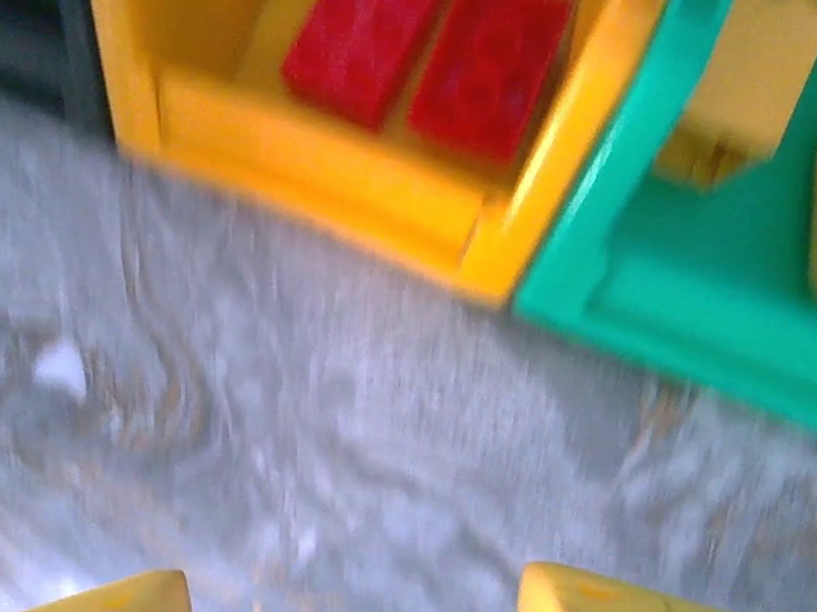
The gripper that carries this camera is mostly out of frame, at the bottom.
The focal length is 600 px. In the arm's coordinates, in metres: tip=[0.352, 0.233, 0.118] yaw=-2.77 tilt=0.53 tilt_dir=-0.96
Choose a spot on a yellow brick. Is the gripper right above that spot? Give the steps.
Yellow brick: pixel (745, 77)
Spot straight below the gripper: (396, 501)
Offset right in the picture ≈ 0.092 m
Offset up in the picture ≈ 0.110 m
Picture right, in the arm's axes = (cos(yaw), sin(yaw)) = (cos(-2.77), sin(-2.77)) = (-0.932, -0.363)
Picture up, in the arm's axes = (-sin(yaw), cos(yaw)) = (0.363, -0.932)
Move = offset right * picture right + offset up * picture up = 0.092 * (-0.932, -0.363) + 0.110 * (0.363, -0.932) = (-0.046, -0.136) m
Goal = tip + move = (0.352, 0.233) + (-0.046, -0.136) = (0.306, 0.097) m
Distance to move = sqrt((-0.046)^2 + (-0.136)^2) = 0.144 m
Lined up (within 0.02 m)? 0.144 >= 0.02, so no
